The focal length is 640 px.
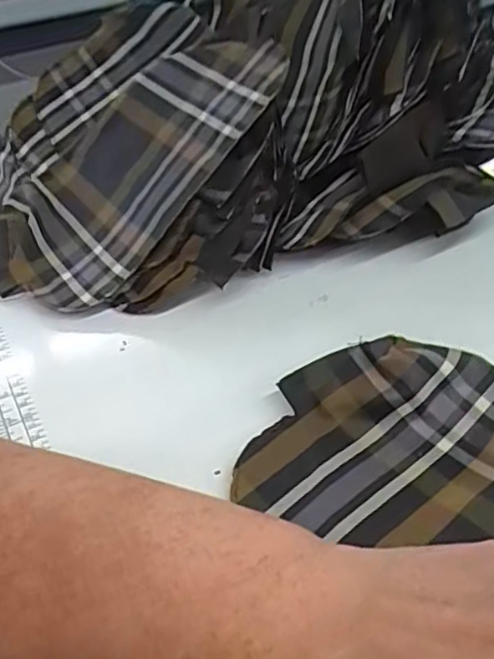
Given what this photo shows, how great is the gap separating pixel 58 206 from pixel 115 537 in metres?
0.322

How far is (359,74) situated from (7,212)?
264mm

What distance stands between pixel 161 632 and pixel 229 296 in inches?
10.02

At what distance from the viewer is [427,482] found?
28.4 centimetres

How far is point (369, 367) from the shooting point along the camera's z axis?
31.3 centimetres

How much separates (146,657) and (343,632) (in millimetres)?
61

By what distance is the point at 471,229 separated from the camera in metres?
0.441

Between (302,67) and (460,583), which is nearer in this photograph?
(460,583)

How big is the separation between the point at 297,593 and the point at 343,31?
1.319ft

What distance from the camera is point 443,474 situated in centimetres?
28.7

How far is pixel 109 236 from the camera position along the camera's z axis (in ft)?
1.425

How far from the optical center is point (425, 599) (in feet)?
0.599

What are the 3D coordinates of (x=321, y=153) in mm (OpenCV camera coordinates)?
(51, -119, 441)

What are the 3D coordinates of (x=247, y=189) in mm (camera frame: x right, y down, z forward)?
(1, -86, 403)

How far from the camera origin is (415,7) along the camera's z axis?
1.349ft

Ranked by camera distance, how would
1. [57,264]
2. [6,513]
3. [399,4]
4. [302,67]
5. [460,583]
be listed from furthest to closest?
1. [302,67]
2. [57,264]
3. [399,4]
4. [6,513]
5. [460,583]

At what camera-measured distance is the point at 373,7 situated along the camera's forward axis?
0.430 metres

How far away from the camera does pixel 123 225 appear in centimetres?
43.1

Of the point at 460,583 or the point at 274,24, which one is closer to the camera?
the point at 460,583

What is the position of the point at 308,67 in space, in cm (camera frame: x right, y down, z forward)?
(4.5, -19.3, 48.4)

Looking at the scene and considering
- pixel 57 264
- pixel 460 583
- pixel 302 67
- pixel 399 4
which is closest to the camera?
pixel 460 583

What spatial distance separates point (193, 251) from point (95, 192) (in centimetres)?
10.7

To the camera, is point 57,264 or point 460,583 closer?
point 460,583
